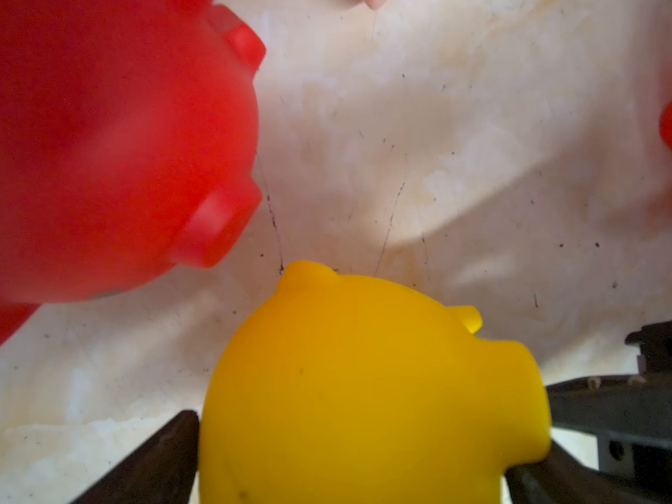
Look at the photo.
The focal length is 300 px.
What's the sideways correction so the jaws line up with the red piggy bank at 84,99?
My estimate is 4.7 centimeters to the left.

